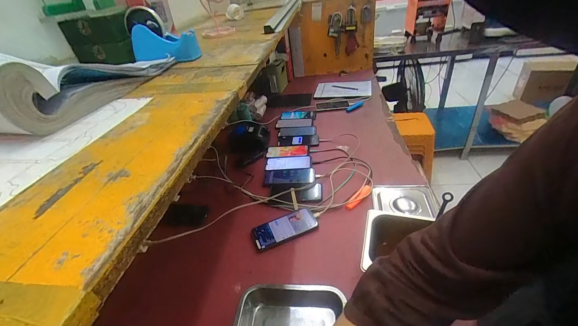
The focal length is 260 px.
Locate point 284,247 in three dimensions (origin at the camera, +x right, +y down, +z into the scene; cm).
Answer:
(-1.2, 21.4, 66.8)

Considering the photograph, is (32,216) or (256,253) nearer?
(32,216)

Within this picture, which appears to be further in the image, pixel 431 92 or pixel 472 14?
pixel 431 92

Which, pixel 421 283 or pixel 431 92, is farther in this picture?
pixel 431 92

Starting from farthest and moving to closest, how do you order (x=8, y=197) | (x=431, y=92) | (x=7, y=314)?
(x=431, y=92) > (x=8, y=197) > (x=7, y=314)

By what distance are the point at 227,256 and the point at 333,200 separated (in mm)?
323

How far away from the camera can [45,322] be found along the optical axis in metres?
0.133

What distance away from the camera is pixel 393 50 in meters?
1.646

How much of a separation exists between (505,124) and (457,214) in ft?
7.319

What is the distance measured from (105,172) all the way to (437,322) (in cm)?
38.4

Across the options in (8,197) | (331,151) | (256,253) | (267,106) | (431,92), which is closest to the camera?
(8,197)

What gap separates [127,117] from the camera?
1.133 feet

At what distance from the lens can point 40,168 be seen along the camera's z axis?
257 mm

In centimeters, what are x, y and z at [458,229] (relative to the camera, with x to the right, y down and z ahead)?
(18.3, 7.2, 28.5)

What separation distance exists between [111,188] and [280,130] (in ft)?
3.046

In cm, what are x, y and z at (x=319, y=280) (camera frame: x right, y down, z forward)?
(6.7, 26.2, 58.7)

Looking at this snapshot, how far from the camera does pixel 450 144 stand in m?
2.045

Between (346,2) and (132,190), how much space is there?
151.7cm

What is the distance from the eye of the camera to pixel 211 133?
0.302 metres

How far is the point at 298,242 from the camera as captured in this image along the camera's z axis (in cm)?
67.7

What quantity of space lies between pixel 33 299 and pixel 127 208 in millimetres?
70

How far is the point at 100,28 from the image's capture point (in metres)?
0.565

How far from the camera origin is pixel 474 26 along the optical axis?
65.95 inches
